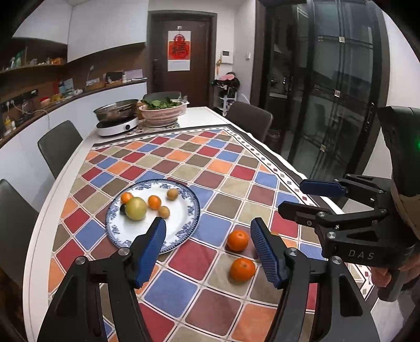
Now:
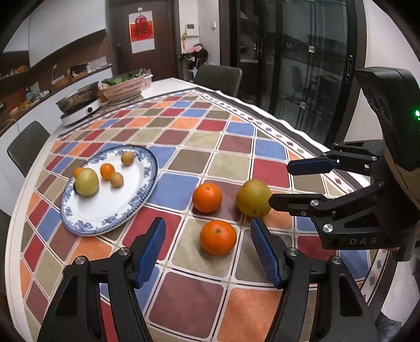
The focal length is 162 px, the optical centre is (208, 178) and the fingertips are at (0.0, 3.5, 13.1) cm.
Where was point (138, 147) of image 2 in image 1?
[181, 185]
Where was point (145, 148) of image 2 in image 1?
[187, 187]
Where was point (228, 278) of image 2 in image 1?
[245, 297]
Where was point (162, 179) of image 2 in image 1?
[202, 219]
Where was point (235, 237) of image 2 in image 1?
[254, 270]
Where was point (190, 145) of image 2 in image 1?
[225, 191]
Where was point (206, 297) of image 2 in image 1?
[227, 308]
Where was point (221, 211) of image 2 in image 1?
[246, 251]
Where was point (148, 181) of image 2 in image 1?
[192, 219]
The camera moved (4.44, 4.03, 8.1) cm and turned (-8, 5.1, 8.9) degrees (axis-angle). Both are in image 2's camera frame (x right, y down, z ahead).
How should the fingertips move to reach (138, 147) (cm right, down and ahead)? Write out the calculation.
Match in image 1: (181, 185)
Lens distortion: too large to triangulate
Depth ≈ 31.7 cm
Right of the camera ≈ -14.7 cm
Down from the camera ≈ -6.7 cm
From the fingertips = (right, down, depth) - fingertips = (-14.7, -6.7, 31.7) - (0.0, 3.5, 13.1) = (-14.7, -10.2, 18.6) cm
Would closing now pinch that exact spot? no
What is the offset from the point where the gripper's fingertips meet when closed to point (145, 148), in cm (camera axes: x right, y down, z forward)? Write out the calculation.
Match in image 1: (187, 187)
Lens distortion: too large to triangulate
Depth ≈ 31.2 cm
Right of the camera ≈ -13.0 cm
Down from the camera ≈ -6.3 cm
From the fingertips = (right, down, depth) - fingertips = (-13.0, -6.3, 31.2) - (0.0, 3.5, 13.1) = (-13.0, -9.8, 18.1) cm
Would closing now pinch that exact spot? no
